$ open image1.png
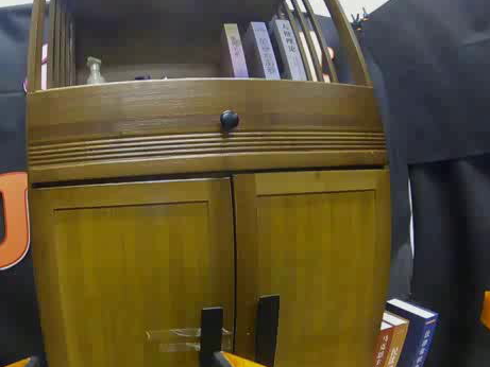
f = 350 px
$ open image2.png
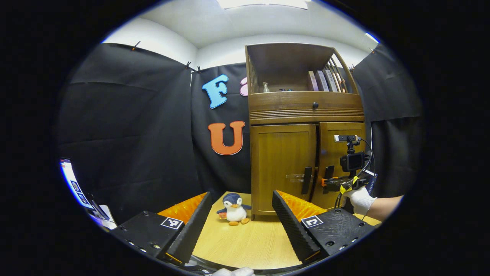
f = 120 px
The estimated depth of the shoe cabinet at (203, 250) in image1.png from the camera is 17.0 in.
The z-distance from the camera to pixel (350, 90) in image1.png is 20.6 in.
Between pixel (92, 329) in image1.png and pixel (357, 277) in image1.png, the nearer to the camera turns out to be pixel (92, 329) in image1.png.
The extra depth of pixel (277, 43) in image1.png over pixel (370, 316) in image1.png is 9.2 in.
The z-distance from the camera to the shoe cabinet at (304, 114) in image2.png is 16.9 in.
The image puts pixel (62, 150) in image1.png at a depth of 15.1 in.
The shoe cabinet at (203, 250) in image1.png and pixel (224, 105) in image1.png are 8.8 in apart.
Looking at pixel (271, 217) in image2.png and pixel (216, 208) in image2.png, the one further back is pixel (216, 208) in image2.png.
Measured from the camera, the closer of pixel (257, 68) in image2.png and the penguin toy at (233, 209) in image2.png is the penguin toy at (233, 209) in image2.png.
